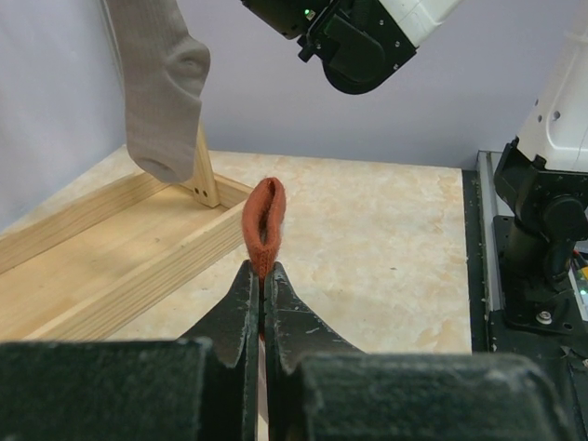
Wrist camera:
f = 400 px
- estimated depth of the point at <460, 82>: 0.688 m.
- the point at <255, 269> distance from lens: 0.130 m.
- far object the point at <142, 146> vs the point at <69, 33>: The point at <69, 33>.
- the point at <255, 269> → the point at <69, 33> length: 0.811 m.
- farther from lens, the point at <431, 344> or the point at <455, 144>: The point at <455, 144>.
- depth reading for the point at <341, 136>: 0.802 m.
